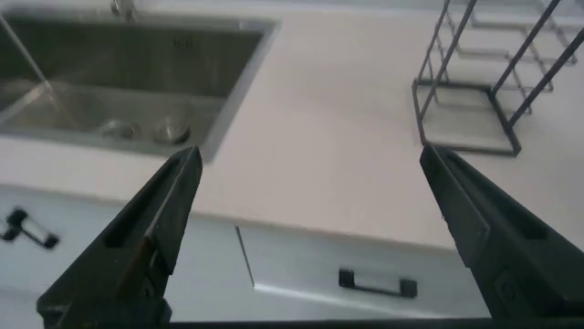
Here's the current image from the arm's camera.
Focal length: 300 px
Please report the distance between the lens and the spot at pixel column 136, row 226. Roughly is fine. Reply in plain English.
The z-distance from the camera to the spot at pixel column 136, row 226 is 0.09 m.
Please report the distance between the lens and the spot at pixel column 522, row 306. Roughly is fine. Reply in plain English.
The z-distance from the camera to the spot at pixel column 522, row 306 is 0.07 m.
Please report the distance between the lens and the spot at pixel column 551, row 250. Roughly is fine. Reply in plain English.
The z-distance from the camera to the spot at pixel column 551, row 250 is 0.07 m.
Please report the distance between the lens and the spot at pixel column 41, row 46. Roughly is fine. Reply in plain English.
The z-distance from the camera to the spot at pixel column 41, row 46 is 0.73 m.
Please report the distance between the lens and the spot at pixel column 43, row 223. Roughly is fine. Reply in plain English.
The z-distance from the camera to the spot at pixel column 43, row 223 is 0.47 m.
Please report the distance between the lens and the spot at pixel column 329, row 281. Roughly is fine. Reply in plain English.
The z-distance from the camera to the spot at pixel column 329, row 281 is 0.45 m.
